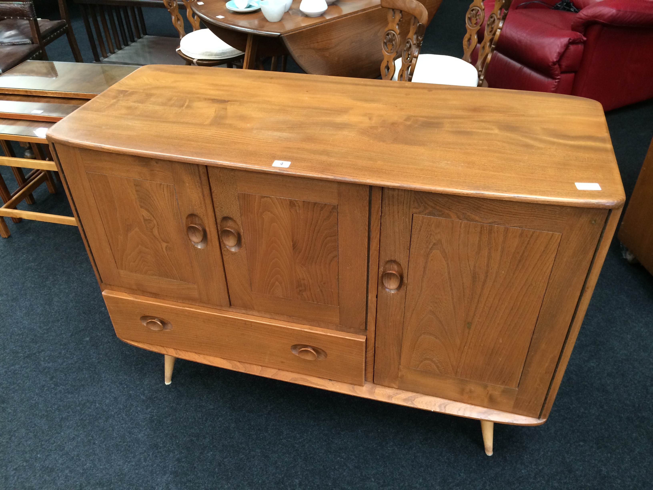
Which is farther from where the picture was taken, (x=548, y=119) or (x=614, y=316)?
(x=614, y=316)

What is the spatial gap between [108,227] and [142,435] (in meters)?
0.60

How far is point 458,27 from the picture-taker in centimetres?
405

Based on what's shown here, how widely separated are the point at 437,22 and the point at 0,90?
11.1 ft

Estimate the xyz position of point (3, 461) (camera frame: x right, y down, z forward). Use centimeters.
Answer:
(-86, 58, 133)

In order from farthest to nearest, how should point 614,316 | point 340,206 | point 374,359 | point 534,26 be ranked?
point 534,26 → point 614,316 → point 374,359 → point 340,206

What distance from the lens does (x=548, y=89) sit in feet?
8.43

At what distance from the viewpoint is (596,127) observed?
3.41ft

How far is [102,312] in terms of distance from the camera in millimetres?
1752

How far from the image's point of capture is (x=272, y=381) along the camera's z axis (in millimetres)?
1517

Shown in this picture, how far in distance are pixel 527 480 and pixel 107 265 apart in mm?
1188

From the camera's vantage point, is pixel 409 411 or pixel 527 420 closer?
pixel 527 420

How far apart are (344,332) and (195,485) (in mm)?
567

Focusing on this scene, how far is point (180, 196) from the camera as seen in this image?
1071 millimetres

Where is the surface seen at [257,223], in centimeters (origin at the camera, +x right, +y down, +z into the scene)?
(-15, -5, 105)

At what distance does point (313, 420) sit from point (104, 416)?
23.7 inches

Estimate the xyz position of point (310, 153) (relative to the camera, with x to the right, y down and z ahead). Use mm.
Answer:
(-31, -182, 987)

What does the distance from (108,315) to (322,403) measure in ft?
2.75

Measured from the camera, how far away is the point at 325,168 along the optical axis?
938 mm

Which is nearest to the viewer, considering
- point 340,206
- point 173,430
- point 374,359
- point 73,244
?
point 340,206

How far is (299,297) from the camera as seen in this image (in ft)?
3.72

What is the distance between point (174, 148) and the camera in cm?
102

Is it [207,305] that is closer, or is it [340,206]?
[340,206]
